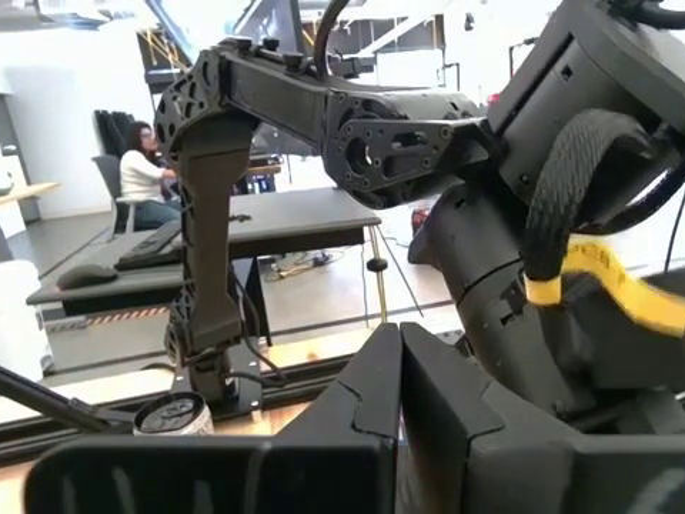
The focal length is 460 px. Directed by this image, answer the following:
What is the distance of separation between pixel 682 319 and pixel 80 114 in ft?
18.710

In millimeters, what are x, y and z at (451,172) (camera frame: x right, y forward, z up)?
(49, 206, 38)

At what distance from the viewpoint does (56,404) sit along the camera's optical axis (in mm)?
561

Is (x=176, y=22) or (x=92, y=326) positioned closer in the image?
(x=92, y=326)

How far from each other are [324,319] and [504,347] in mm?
2677

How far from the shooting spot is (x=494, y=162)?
0.623ft

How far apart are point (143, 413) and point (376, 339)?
346 millimetres

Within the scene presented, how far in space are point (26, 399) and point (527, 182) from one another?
1.990ft

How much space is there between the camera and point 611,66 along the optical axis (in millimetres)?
145

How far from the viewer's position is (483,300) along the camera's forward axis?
182mm

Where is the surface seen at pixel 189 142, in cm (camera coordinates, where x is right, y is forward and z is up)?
(-13.0, 39.8, 9.8)

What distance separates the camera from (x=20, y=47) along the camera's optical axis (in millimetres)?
4616

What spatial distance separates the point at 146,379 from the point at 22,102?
5.289 metres

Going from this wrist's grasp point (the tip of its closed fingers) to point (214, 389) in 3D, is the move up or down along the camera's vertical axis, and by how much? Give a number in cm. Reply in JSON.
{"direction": "down", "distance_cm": 15.1}

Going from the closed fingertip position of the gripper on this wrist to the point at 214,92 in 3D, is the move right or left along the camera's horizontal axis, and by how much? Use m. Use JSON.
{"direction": "left", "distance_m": 0.109}

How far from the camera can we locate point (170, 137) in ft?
1.295

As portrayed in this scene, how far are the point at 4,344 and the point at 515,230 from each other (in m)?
2.735

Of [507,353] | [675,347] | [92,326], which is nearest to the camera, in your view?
[675,347]

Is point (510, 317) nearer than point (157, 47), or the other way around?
point (510, 317)

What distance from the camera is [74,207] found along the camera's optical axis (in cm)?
515.9

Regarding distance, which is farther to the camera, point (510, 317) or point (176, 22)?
point (176, 22)

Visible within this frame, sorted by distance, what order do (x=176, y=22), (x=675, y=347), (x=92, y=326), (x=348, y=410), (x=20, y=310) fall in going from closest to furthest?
(x=348, y=410) → (x=675, y=347) → (x=20, y=310) → (x=92, y=326) → (x=176, y=22)

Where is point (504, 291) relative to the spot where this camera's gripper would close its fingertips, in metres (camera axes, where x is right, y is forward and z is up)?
(0.049, 0.069, 0.006)

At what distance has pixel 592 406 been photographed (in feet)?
0.491

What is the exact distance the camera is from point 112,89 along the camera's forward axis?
480.9 cm

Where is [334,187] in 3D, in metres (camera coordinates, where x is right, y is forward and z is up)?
(-0.023, 1.469, 0.219)

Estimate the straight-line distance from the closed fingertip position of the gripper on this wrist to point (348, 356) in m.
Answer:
0.598
